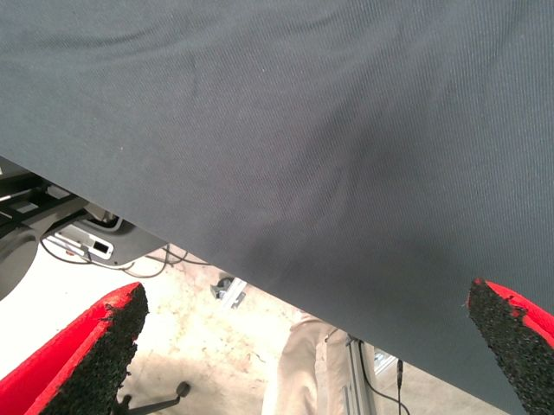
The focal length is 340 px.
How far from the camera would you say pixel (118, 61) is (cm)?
About 14.5 centimeters.

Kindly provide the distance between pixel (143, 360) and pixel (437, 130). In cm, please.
About 186.5 centimeters.

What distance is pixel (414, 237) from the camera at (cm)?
About 17.6 centimeters.

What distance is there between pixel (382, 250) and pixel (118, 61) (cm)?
About 15.7 centimeters.

